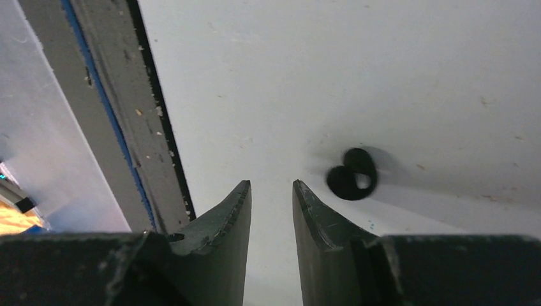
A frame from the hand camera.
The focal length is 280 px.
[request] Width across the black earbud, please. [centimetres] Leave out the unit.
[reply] 2.5
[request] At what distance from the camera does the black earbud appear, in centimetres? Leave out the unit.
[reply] 13.1
